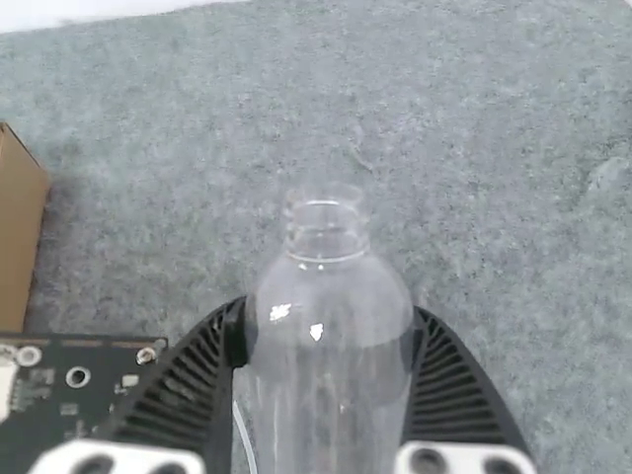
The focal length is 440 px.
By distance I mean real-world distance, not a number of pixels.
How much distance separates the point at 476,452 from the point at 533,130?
0.335 meters

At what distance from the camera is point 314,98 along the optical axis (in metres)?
0.365

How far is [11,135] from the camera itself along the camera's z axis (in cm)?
27.2

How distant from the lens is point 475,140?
347 millimetres

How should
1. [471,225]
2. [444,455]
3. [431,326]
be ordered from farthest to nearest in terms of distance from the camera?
[471,225], [431,326], [444,455]

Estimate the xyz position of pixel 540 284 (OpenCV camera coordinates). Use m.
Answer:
(0.134, 0.029, 0.278)

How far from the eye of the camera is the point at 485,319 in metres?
0.264

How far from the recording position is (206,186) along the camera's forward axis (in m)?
0.309

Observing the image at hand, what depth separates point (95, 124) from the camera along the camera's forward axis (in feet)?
1.109

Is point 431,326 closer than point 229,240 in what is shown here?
Yes

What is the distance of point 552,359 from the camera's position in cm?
25.2

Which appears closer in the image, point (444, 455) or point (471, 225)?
point (444, 455)

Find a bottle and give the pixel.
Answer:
(325,252)

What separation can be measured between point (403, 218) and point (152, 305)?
167mm

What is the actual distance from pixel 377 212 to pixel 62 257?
20.1cm

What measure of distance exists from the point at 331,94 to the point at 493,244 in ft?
0.587

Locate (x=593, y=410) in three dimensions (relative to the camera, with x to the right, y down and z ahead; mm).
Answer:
(143, 92, 238)

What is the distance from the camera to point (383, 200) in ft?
1.016
